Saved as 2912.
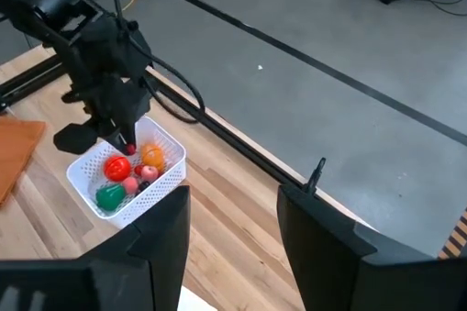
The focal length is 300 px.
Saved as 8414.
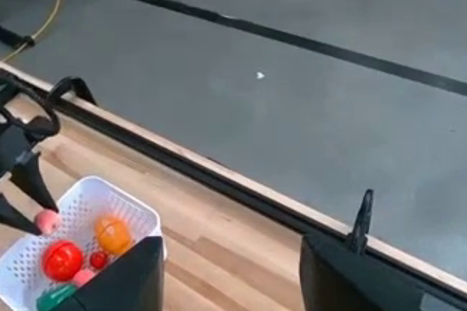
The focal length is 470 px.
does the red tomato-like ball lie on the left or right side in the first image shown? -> Left.
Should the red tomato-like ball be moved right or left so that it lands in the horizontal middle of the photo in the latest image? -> Right.
